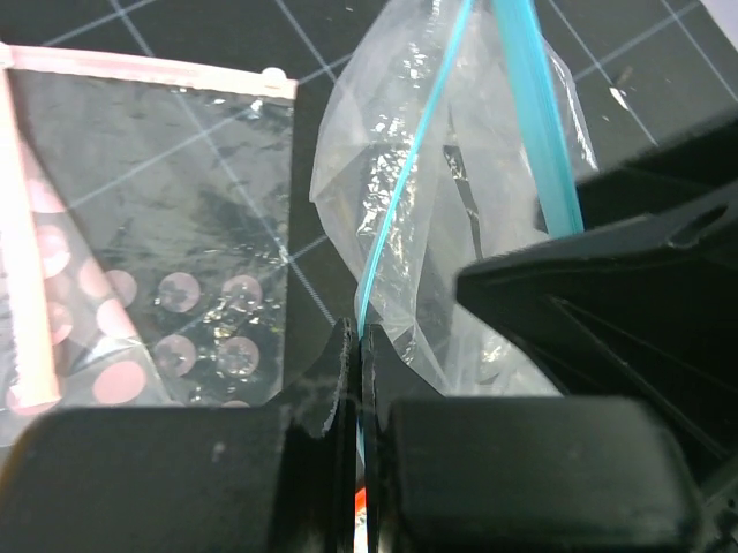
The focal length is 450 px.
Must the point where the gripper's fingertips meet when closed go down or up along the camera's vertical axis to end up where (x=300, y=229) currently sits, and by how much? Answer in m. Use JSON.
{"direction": "up", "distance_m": 0.052}

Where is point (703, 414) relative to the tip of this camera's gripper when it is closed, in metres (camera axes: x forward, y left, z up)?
(-0.061, -0.070, -0.009)

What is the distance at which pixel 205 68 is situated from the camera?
12.53 inches

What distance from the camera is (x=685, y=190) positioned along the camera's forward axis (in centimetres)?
12.8

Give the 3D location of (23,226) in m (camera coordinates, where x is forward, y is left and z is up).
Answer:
(0.258, 0.200, 0.030)

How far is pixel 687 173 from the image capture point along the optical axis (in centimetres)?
12.5

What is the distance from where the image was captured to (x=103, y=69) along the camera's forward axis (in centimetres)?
30.4

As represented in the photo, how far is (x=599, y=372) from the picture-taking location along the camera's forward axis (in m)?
0.111

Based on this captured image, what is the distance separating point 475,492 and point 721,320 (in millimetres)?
77

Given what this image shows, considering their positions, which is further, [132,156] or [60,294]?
[132,156]

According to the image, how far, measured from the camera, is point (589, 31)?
0.387 metres

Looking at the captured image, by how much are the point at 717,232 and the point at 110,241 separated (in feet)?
1.020

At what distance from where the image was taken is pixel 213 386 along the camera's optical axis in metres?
0.285

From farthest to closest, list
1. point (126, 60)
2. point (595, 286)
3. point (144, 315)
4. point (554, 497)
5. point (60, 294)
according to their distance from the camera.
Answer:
1. point (126, 60)
2. point (144, 315)
3. point (60, 294)
4. point (595, 286)
5. point (554, 497)

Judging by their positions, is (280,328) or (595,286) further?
(280,328)

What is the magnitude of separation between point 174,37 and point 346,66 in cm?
12.4

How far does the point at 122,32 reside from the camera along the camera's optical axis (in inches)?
12.35

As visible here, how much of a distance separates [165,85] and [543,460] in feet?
1.156

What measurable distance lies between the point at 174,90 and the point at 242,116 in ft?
0.162

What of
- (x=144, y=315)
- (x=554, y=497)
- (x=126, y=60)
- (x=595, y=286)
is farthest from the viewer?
(x=126, y=60)

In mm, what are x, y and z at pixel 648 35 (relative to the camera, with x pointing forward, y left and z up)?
(398, -248, 217)

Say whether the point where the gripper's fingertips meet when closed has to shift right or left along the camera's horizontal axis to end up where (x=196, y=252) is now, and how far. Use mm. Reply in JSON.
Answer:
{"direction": "left", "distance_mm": 111}

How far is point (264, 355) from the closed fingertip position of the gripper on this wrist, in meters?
0.162

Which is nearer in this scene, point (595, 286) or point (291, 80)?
point (595, 286)

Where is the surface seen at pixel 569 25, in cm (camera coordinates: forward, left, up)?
(38.4, -17.1, 21.7)

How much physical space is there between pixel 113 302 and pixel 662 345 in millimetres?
271

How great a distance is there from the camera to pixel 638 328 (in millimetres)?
97
